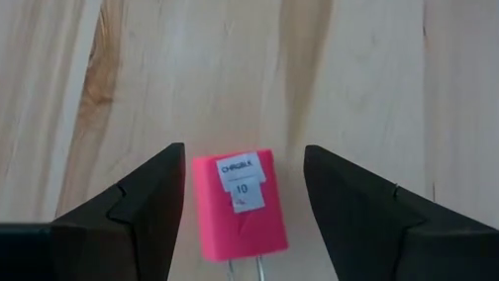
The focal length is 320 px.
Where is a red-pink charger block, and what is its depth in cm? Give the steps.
Location: (243, 233)
Endpoints: (233, 154), (246, 256)
Size in pixels = √((246 − 233)² + (256 − 154)²) = 103 px
True size ≈ 3.7 cm
Depth = focal length × true size ÷ size in pixels = 320 × 3.7 ÷ 103 = 11.5 cm
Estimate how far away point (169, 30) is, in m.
0.169
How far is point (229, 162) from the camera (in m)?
0.124
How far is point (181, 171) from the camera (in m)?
0.095
